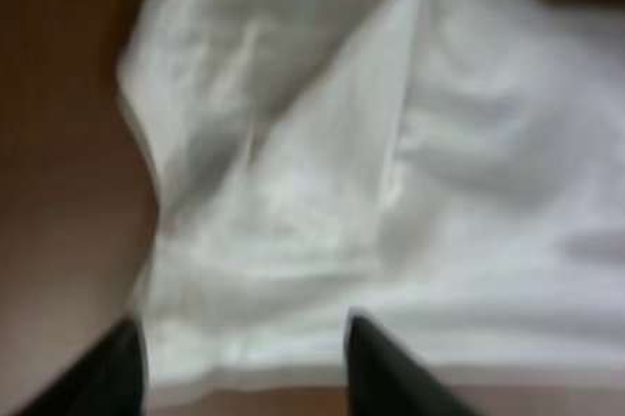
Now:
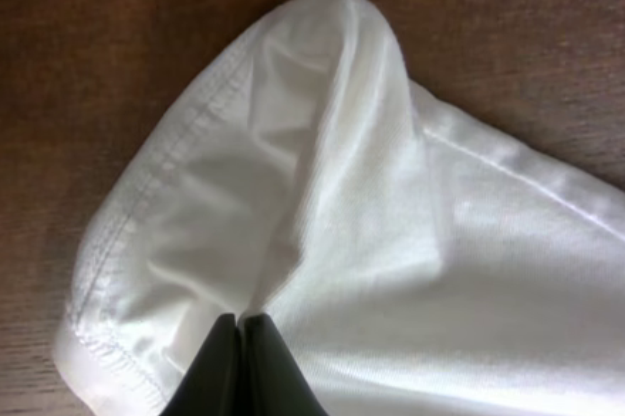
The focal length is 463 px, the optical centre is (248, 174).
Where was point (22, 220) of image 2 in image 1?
[31, 47]
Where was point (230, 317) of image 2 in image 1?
on the gripper
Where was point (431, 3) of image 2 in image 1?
out of view
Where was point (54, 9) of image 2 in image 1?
out of view
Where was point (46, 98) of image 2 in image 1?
out of view
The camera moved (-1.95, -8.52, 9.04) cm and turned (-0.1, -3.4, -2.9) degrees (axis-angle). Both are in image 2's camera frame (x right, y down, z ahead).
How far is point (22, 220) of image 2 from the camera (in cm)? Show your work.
Match in image 1: (31, 47)
Lens distortion: small
Without the rotation = (31, 47) rotated by (0.1, 3.4, 2.9) degrees = (70, 39)
Shift in y = 39 - 220 = -181 px
Pixels from centre = 39 - 174 = -135 px
Depth = (focal length · move down - pixels from centre · move ahead) / shift = (463 · (-8.52) - (-135) · 9.04) / (-181) = (-3944.76 - (-1220.4)) / (-181) = -2724.36 / (-181) = 15.1 cm
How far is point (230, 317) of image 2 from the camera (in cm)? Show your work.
Match in image 1: it moves with the camera, so can't triangulate
Depth ≈ 9.1 cm
